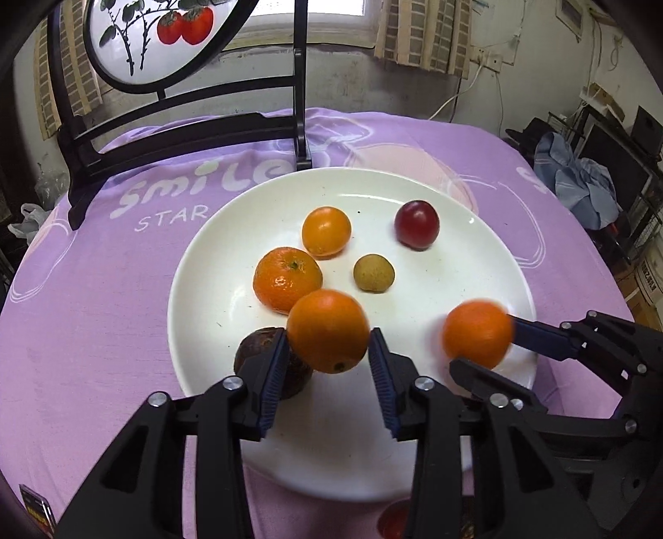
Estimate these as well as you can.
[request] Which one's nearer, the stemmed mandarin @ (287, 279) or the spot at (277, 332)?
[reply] the spot at (277, 332)
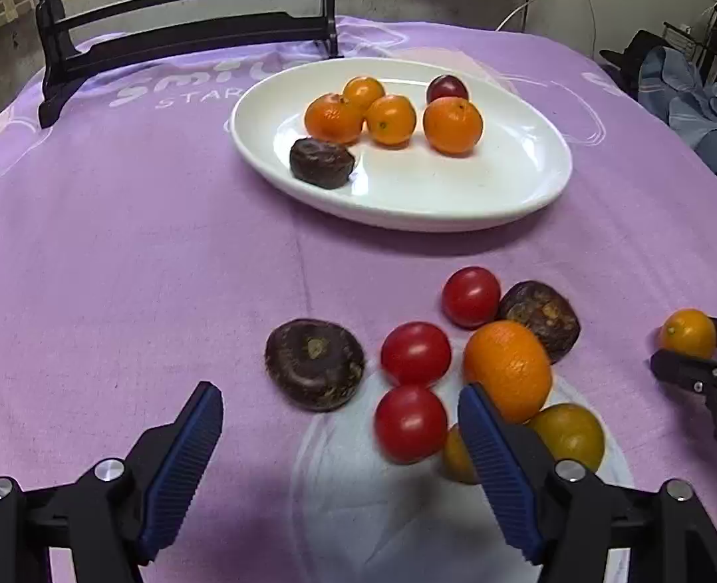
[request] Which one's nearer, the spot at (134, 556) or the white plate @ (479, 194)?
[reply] the spot at (134, 556)
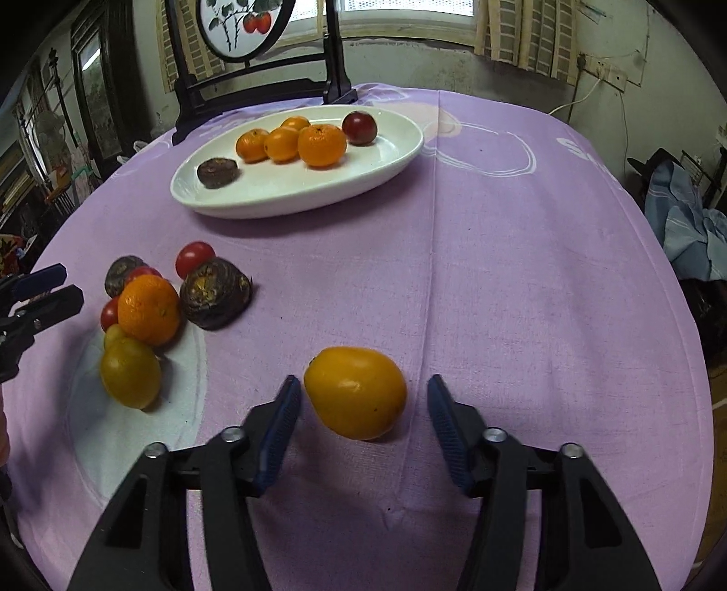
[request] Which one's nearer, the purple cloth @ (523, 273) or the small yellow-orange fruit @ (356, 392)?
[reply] the small yellow-orange fruit
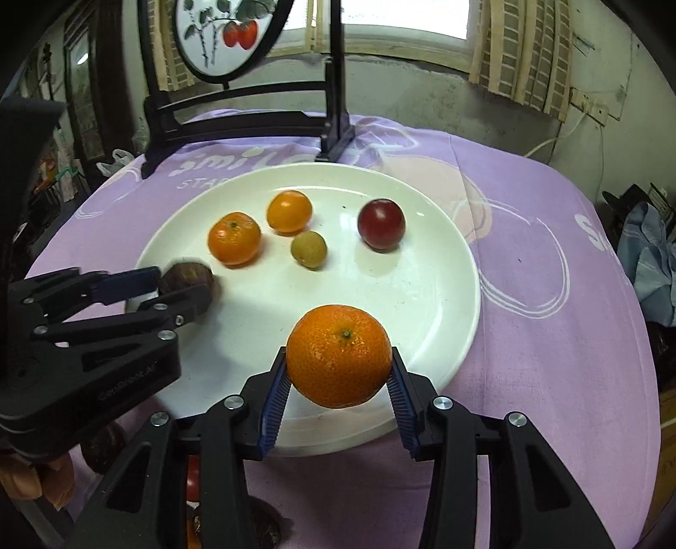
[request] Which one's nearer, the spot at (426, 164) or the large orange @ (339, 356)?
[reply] the large orange @ (339, 356)
